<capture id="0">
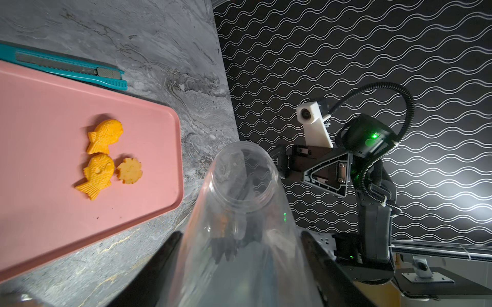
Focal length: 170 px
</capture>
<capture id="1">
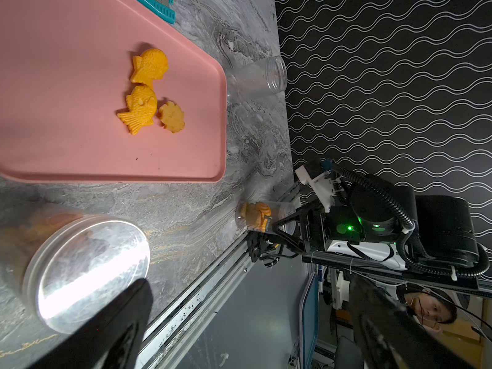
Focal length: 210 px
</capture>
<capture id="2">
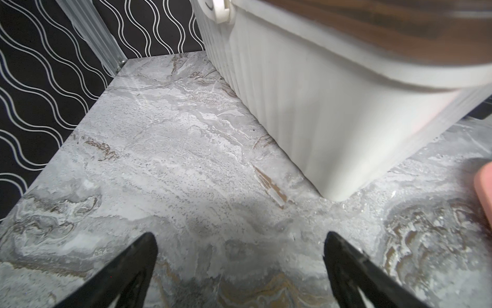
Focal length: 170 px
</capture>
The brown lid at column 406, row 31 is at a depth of 2.1 inches.
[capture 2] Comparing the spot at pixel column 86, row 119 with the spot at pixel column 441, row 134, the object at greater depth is the spot at pixel column 86, row 119.
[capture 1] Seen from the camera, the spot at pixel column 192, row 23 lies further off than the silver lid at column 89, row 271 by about 8.6 inches.
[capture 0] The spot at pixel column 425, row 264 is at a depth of 24.3 inches.
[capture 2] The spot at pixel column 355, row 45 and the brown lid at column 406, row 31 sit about 0.6 inches from each other.
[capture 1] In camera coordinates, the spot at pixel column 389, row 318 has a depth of 2.6 inches.
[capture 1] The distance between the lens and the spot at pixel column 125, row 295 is 3.0 inches.
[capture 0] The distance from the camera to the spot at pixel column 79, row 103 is 9.9 inches.
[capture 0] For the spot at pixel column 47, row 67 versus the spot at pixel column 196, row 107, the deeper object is the spot at pixel column 196, row 107.
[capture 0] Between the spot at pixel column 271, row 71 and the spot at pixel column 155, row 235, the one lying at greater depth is the spot at pixel column 271, row 71.
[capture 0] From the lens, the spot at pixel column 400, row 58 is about 21.2 inches away.
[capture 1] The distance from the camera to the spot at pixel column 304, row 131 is 29.4 inches.
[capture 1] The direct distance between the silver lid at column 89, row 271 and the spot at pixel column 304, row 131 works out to 28.7 inches.
